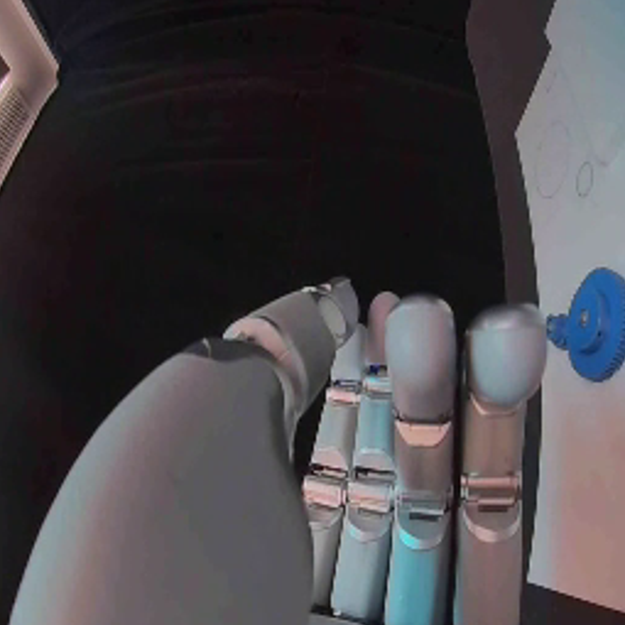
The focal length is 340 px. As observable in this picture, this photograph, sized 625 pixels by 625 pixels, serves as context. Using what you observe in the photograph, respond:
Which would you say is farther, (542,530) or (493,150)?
(493,150)

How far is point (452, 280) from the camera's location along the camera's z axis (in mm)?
653

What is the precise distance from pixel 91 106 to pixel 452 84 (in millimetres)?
1265

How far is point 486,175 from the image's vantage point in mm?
759

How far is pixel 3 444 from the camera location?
0.657 m

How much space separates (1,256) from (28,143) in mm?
559

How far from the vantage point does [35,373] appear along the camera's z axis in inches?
28.32

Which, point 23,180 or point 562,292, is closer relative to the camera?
point 562,292

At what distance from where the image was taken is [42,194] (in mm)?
984

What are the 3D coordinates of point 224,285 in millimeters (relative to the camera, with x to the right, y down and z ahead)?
(-188, -51, 713)

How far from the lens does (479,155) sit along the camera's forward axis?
2.504ft

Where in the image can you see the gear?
[601,322]

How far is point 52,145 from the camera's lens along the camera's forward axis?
42.96 inches

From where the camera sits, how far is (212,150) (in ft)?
2.813

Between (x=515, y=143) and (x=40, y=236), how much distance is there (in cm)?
127.0

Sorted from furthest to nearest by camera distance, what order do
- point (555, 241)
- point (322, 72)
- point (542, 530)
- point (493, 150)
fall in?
point (322, 72), point (493, 150), point (555, 241), point (542, 530)

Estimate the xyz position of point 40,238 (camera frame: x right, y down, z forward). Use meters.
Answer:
(-0.891, -0.256, 0.899)

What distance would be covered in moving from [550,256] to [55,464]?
3.245 feet
